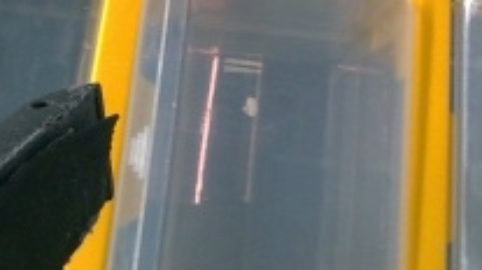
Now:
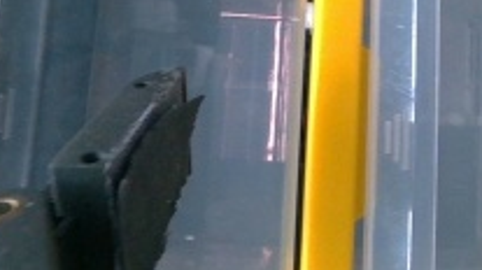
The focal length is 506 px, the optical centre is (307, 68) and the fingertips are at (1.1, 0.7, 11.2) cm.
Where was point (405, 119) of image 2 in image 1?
[144, 138]
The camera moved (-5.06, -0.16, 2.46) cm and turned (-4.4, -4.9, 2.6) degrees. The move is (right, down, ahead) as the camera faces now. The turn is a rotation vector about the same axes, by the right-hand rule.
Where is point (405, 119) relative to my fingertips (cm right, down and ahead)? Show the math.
In image 1: (144, 138)
Lens distortion: small
Corrected for the turn = (144, 138) rotated by (4.4, 4.9, -2.6) degrees = (194, 104)
Parallax in x = 194 - 405 = -211 px
Pixels from centre = 194 - 307 = -113 px
Depth = (focal length * move right - pixels from centre * move ahead) / parallax = (506 * (-5.06) - (-113) * 2.46) / (-211) = (-2560.36 - (-277.98)) / (-211) = -2282.38 / (-211) = 10.8 cm
Right of the camera = (x - centre x) * depth / focal length = (405 - 307) * 10.8 / 506 = 2.1 cm
Down from the camera = (y - centre y) * depth / focal length = (119 - 68) * 10.8 / 506 = 1.1 cm
From the fingertips = (right, down, depth) - fingertips = (2.1, 1.1, 10.8) - (1.1, 0.7, 11.2) = (1.0, 0.4, -0.4) cm
Between the fingers? yes
